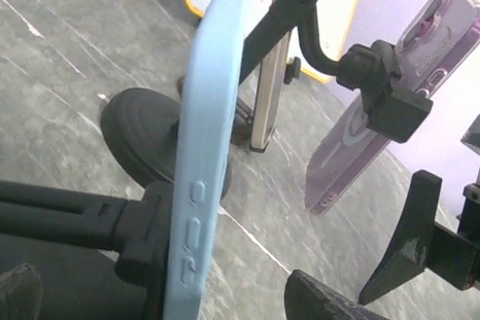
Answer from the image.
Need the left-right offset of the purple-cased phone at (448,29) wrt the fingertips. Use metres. right: 0.146 metres
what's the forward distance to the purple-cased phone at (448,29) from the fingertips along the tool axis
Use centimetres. 14.5 centimetres
